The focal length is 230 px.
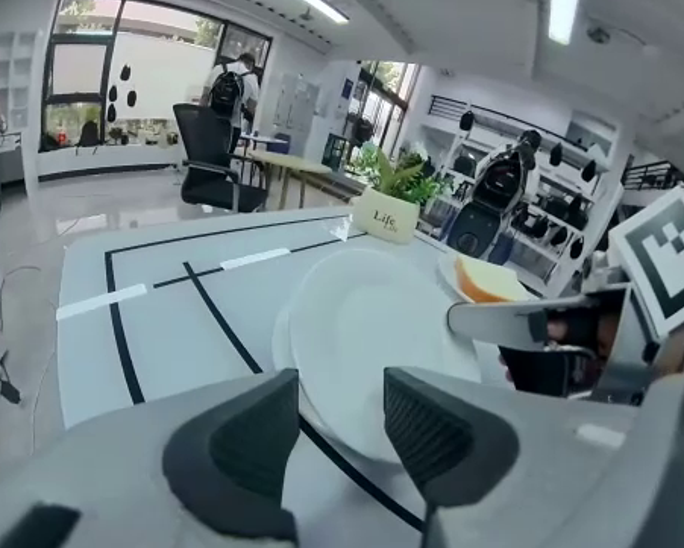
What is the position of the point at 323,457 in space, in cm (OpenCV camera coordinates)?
(-1.0, 10.4, 11.1)

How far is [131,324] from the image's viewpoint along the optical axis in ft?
0.439

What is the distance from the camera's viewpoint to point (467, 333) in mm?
153

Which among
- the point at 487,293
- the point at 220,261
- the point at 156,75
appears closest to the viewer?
the point at 220,261

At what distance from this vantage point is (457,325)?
16.1 centimetres

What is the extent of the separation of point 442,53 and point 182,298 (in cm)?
431.0

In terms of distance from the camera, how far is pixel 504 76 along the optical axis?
6.959 feet

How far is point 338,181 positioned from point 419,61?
249.6 centimetres

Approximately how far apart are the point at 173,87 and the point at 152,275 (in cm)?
422.6

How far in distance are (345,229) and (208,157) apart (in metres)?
1.411

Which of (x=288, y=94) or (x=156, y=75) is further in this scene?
(x=288, y=94)

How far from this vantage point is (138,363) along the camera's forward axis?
4.56 inches

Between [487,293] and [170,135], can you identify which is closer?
[487,293]

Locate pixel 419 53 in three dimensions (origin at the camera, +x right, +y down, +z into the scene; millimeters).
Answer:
(1254, -3455, 2579)

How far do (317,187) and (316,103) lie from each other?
169.4cm

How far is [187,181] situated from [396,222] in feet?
4.589

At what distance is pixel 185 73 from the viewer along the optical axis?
90.28 inches

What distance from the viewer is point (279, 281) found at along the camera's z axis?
22.8 cm

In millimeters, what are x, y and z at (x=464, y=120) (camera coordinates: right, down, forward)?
(1524, -1851, 2244)

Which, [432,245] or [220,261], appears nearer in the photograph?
[220,261]

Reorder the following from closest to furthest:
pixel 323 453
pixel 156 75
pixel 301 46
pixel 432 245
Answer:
pixel 323 453 → pixel 432 245 → pixel 156 75 → pixel 301 46

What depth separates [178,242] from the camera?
9.06 inches

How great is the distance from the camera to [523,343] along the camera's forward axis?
11.7 centimetres
